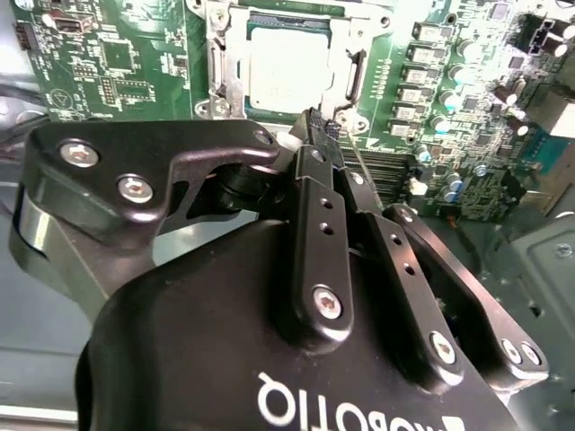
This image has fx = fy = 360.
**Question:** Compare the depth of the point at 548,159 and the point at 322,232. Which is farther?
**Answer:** point at 548,159

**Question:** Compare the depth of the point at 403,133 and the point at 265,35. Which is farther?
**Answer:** point at 403,133

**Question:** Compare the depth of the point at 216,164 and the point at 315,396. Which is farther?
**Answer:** point at 216,164

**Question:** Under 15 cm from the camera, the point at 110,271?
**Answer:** yes

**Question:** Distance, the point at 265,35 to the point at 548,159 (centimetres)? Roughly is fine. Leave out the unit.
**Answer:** 18

